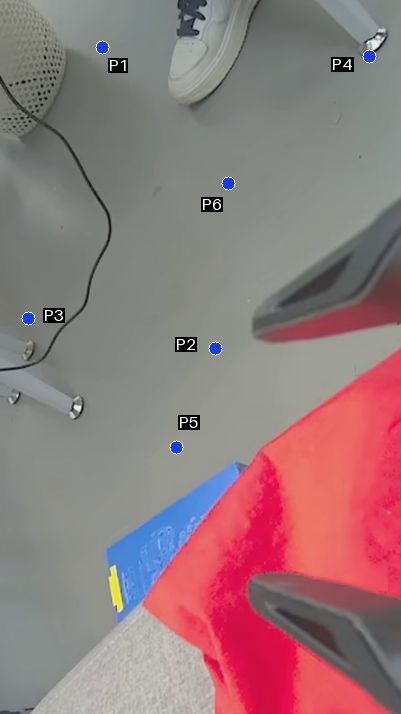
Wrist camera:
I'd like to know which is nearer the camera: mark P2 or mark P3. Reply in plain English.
Mark P2 is the nearer one.
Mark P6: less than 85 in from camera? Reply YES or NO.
YES
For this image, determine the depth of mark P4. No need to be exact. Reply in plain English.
Close to 41 in.
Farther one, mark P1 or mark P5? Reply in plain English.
Mark P1, it's more distant.
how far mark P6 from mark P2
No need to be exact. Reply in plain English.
~12 in
